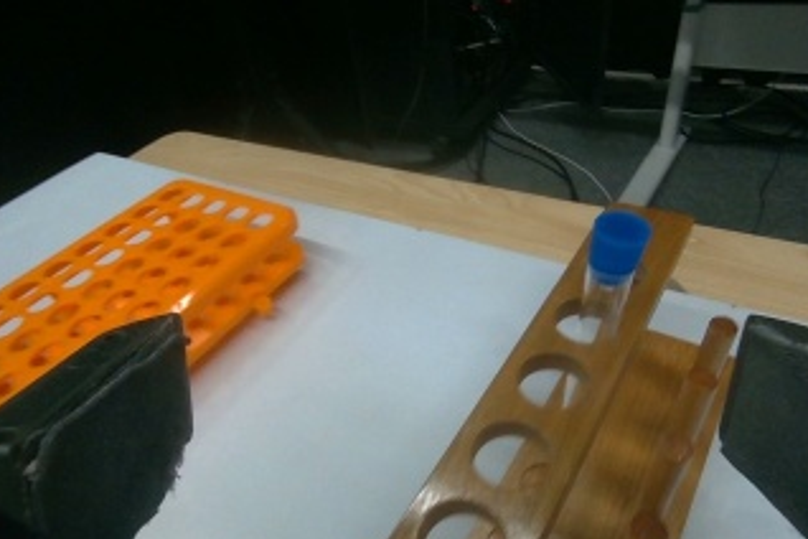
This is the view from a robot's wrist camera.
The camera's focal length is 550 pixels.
Q1. Any idea how wide the blue cap seen at [621, 227] is? I need it in cm. Number only.
A1. 1.4

Q2. Estimate how far from the lens the blue cap seen at [621, 227] is. I need it in cm. Number only.
A2. 16.3

